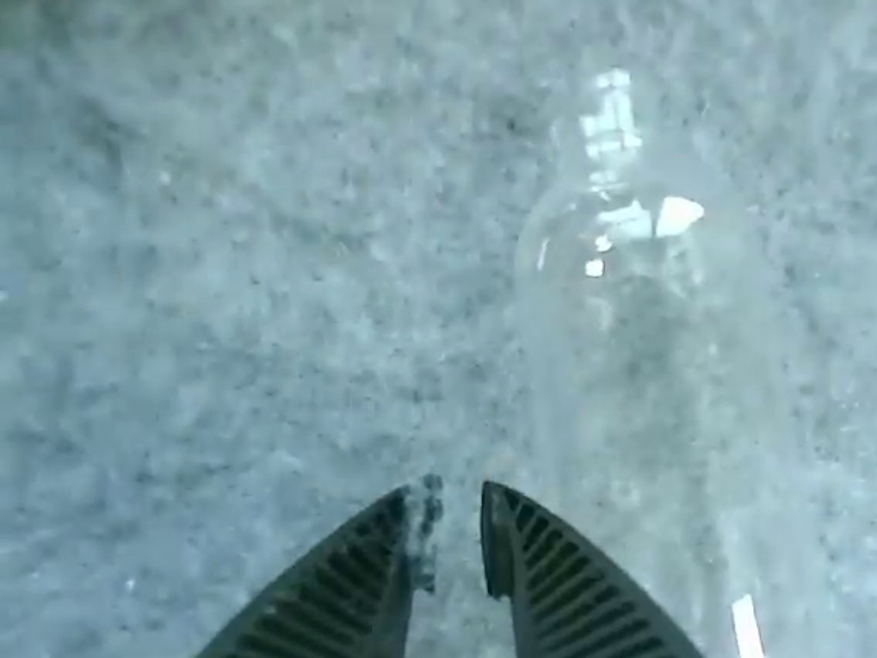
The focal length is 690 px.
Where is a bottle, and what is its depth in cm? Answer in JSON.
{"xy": [656, 346], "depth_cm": 14.0}
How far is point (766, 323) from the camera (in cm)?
14.3
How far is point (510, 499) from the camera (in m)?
0.12
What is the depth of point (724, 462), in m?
0.14
